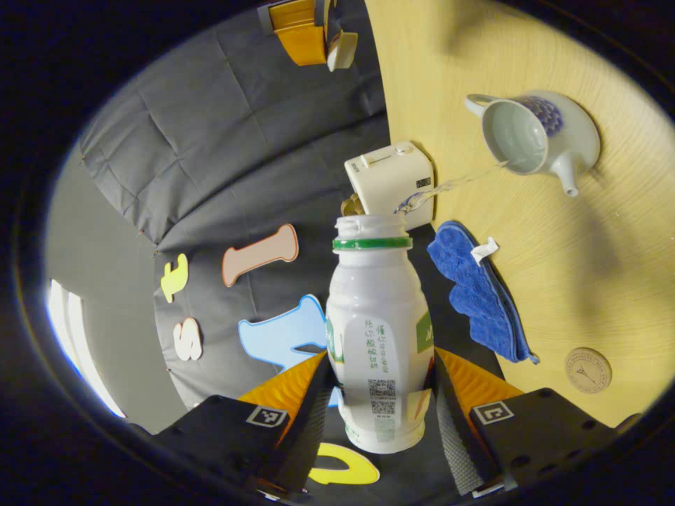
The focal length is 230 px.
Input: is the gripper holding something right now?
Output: Yes, it has an object between its fingers.
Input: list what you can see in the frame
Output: A white bottle with a green ring, an open teapot, a blue cloth, a round wooden disc, a white box-like item, and some colorful cutout shapes on dark fabric.
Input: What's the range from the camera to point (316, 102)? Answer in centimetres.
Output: Approximately 52.8cm.
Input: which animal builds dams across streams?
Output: Beavers build dams across streams.
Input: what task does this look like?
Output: picking up or moving a bottle
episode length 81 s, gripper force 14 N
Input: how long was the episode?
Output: The episode was 81 s long.
